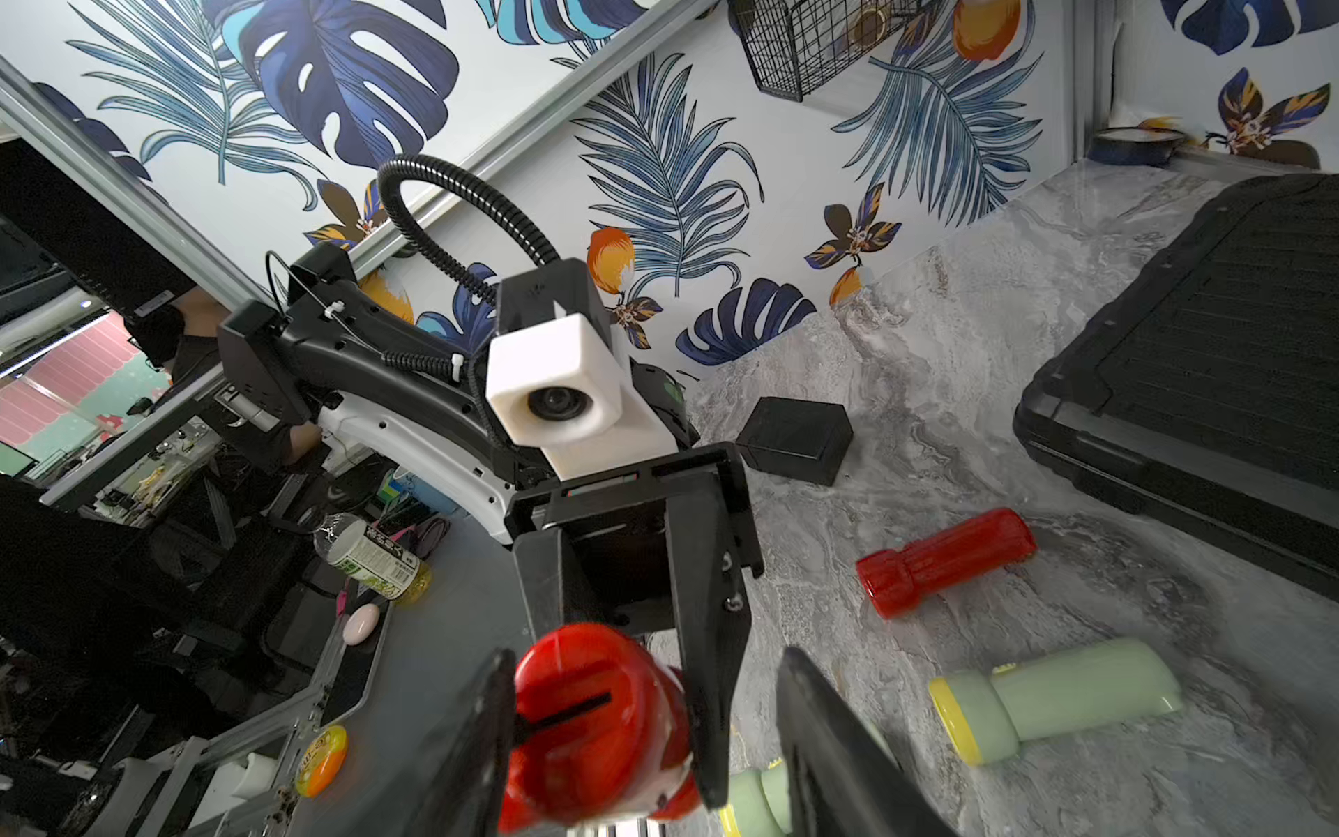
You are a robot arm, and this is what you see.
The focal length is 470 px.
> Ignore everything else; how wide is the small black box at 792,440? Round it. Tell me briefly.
To fit around the small black box at 792,440, the fingers should spread 0.11 m.
